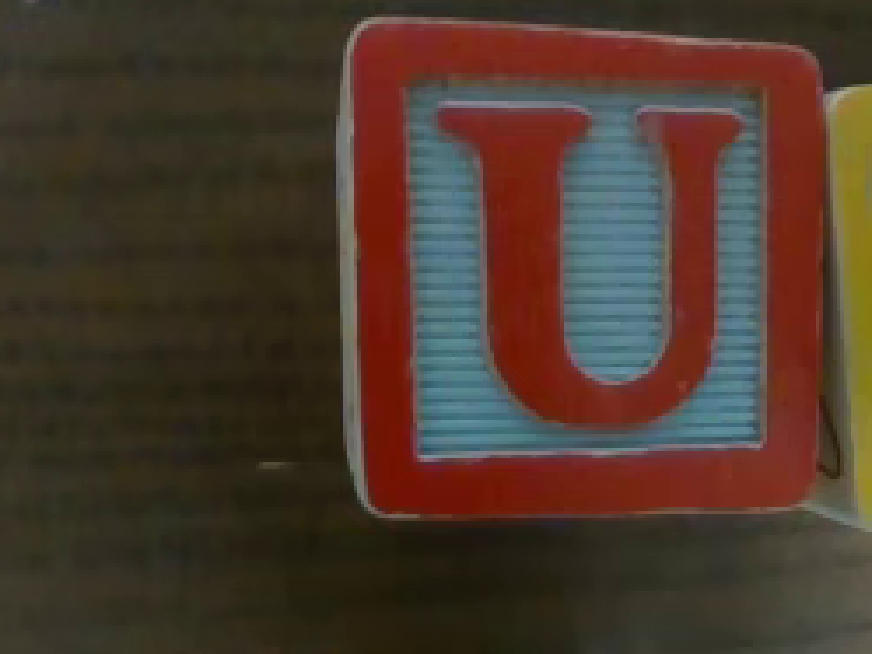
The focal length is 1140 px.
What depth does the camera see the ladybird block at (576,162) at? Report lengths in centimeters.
about 7.2 centimeters

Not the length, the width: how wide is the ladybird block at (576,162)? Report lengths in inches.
about 1.2 inches

